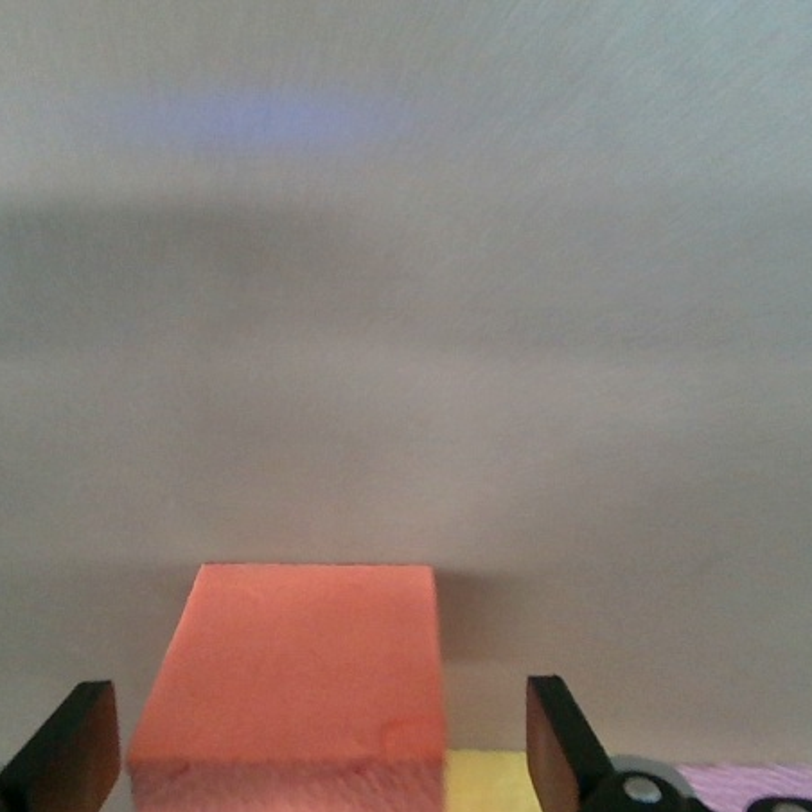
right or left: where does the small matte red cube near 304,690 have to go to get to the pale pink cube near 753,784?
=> Right
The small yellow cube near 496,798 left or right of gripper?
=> Right
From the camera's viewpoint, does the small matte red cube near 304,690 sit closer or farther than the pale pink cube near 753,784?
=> Closer
